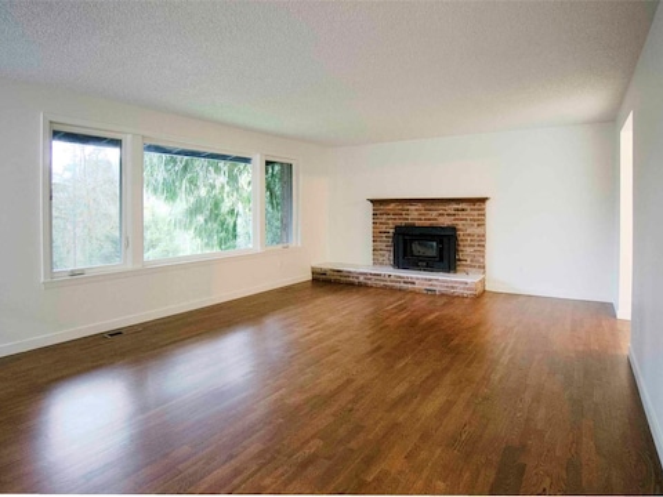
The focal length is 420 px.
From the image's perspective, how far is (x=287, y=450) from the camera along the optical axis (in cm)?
222

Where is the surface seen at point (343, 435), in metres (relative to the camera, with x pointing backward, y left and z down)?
(-2.37, -0.07, 1.06)

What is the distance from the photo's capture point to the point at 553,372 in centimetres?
324

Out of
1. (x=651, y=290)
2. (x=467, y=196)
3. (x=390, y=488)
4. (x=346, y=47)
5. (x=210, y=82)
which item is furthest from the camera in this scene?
(x=467, y=196)

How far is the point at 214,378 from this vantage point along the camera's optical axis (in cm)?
321

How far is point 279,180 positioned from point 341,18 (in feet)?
15.2

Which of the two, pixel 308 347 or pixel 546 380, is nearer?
pixel 546 380

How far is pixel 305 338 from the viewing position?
4192 mm

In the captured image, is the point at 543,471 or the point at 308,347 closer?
the point at 543,471

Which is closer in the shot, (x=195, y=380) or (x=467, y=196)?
(x=195, y=380)

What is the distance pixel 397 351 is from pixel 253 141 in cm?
404

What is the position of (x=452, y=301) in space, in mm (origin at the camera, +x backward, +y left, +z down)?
(-5781, -1685, 740)

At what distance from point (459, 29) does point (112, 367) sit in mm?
3651

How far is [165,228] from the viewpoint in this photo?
210 inches

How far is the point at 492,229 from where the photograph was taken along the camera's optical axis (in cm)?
652

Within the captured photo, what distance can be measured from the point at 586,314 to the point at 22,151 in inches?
247

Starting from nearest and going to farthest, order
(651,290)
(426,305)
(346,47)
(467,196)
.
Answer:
(651,290), (346,47), (426,305), (467,196)

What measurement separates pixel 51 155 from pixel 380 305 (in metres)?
4.03

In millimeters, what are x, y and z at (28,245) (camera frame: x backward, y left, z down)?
(-3992, 2831, -32)

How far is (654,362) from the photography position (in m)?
2.44

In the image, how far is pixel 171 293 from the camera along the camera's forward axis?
530 cm

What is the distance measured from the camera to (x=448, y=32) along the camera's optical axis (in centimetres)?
276

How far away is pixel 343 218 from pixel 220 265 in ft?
9.48
